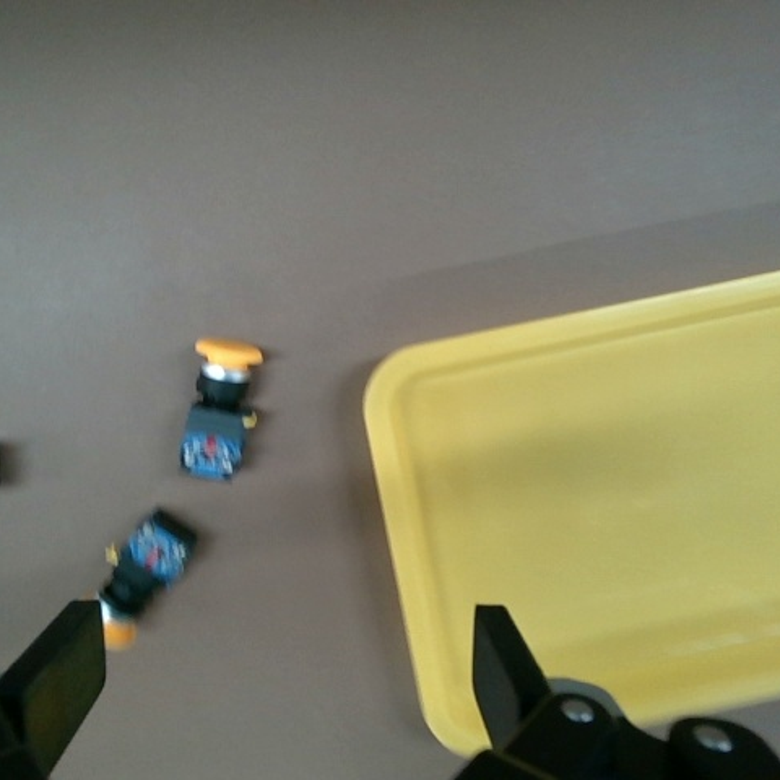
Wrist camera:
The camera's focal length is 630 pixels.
**Trimming one side off the image so that the yellow-orange cap at (226, 353) is cut out, which side goes, the left or right?
(a) left
(b) right**
(a)

**Coming at the yellow-orange cap at (226, 353) from the side opposite the gripper: is that from the right or left in the image?
(a) right
(b) left**
(b)

**Would it be wrong to say the part of the yellow tray at (623, 472) is in the right half of the picture?
(a) no
(b) yes**
(a)

